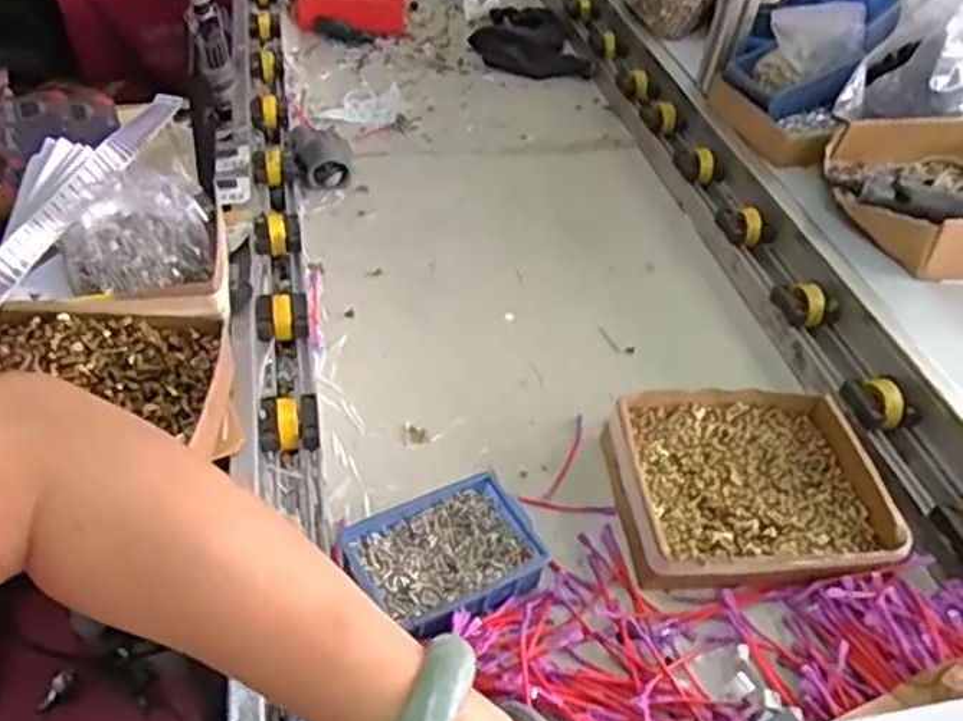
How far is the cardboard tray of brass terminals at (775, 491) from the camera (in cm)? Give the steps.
Edges: (617, 514), (902, 514)
Actual size ≈ 25.6 cm
Size in the image = 902 − 617 = 285 px
Focal length ≈ 820 px
Distance = focal length × actual size / size in the image = 820 × 25.6 / 285 = 73.7 cm
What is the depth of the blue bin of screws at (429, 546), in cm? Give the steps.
Edges: (364, 592), (526, 513)
Actual size ≈ 14.5 cm
Size in the image = √((526 − 364)² + (592 − 513)²) = 180 px
Distance = focal length × actual size / size in the image = 820 × 14.5 / 180 = 66.1 cm
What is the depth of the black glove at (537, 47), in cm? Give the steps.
Edges: (468, 37), (591, 74)
Actual size ≈ 22.1 cm
Size in the image = √((591 − 468)² + (74 − 37)²) = 128 px
Distance = focal length × actual size / size in the image = 820 × 22.1 / 128 = 141.6 cm
